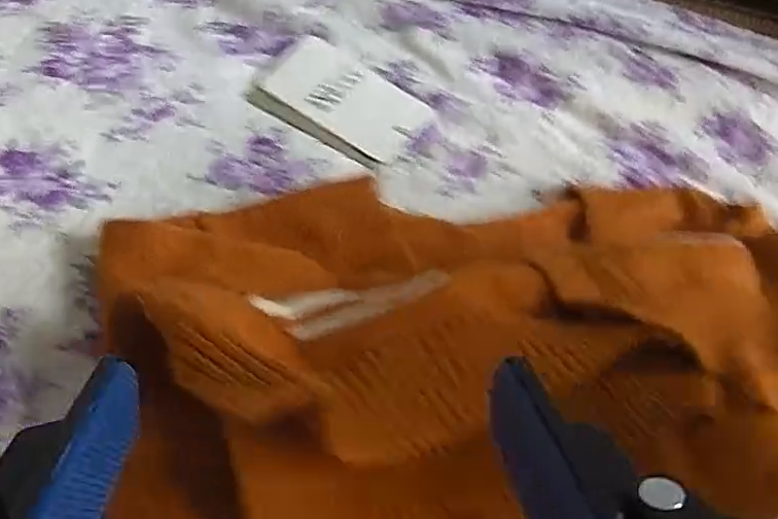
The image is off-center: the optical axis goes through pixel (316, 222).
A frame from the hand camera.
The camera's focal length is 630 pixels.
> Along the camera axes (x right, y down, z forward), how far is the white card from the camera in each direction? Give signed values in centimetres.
1.5, -5.6, 33.1
